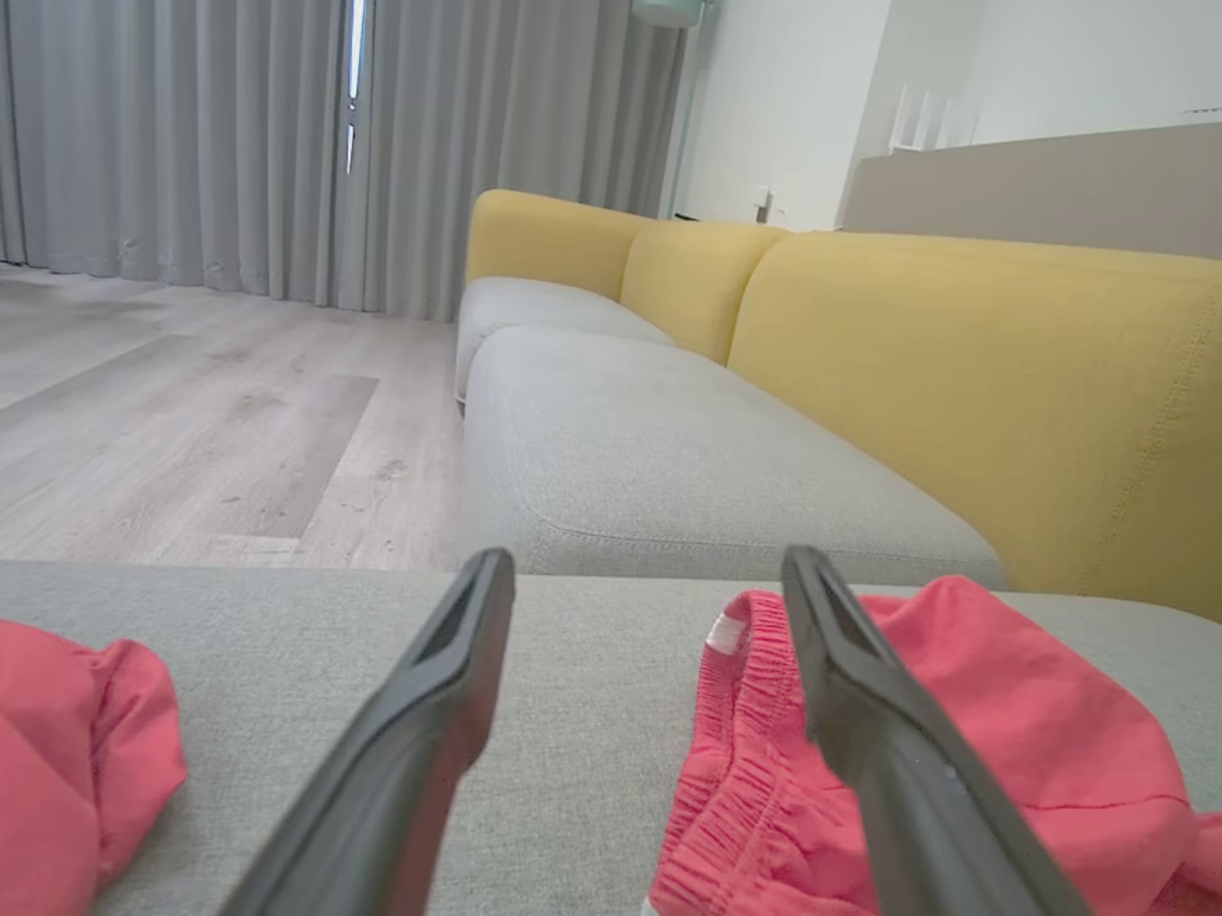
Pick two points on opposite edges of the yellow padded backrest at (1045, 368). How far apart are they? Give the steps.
True size ≈ 41.5 cm
Edges: (1010, 574), (1066, 247)
Apparent size = √((1066 - 1010)² + (574 - 247)²) = 332 px
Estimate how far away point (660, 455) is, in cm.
73.7
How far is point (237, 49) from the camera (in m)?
2.83
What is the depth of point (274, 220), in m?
3.10
